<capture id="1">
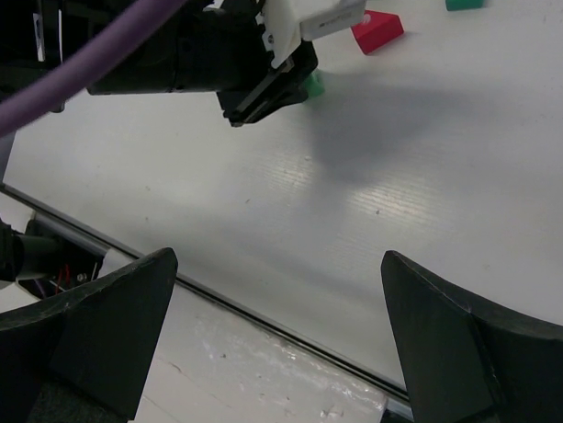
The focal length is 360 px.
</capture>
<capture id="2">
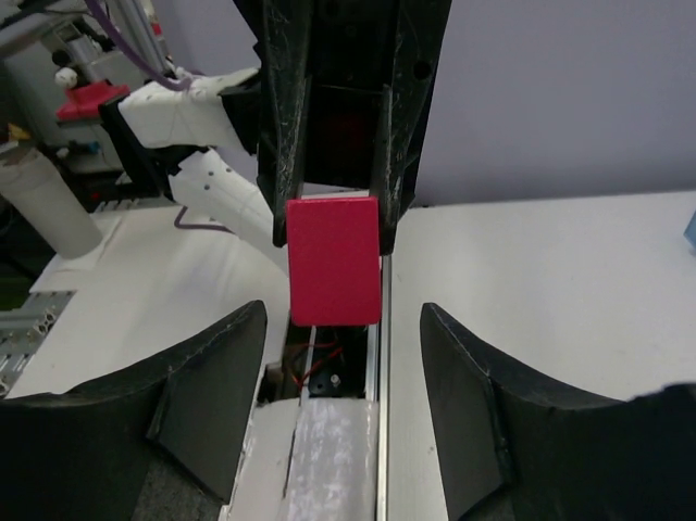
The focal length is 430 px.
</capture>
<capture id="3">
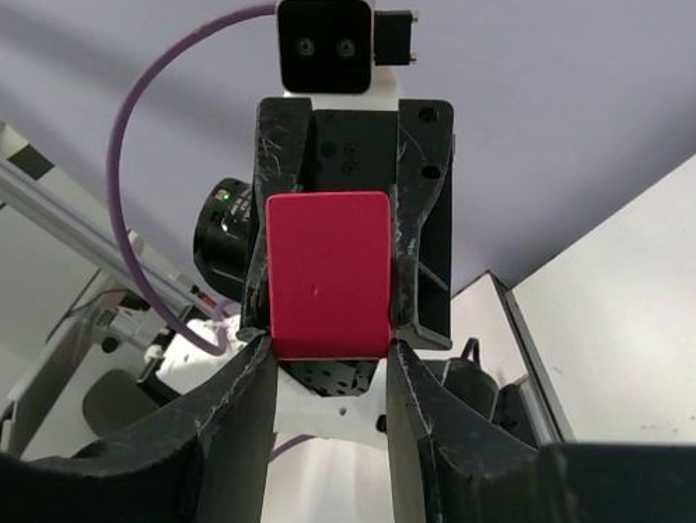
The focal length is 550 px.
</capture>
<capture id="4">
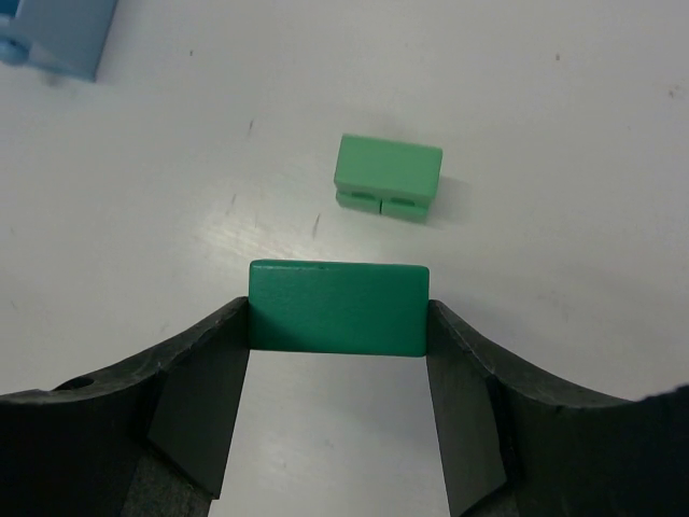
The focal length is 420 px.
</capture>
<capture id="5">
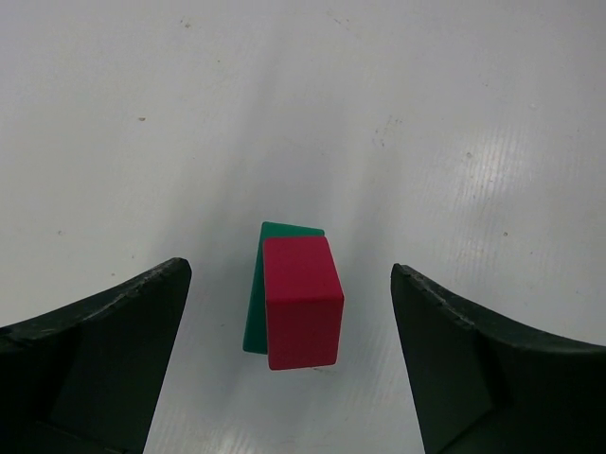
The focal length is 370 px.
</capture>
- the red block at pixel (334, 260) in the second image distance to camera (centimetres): 14.2
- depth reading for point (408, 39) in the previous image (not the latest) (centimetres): 30.8
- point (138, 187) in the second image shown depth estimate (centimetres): 51.1
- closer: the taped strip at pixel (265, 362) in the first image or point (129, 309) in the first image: point (129, 309) in the first image
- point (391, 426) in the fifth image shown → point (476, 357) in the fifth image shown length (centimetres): 18.5
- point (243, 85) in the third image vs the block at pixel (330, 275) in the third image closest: block at pixel (330, 275) in the third image
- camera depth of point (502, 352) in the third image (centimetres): 59.7
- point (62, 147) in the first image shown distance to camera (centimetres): 59.9
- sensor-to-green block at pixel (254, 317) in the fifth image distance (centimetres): 17.7
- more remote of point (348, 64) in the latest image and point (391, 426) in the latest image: point (348, 64) in the latest image
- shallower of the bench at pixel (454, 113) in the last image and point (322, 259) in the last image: point (322, 259) in the last image
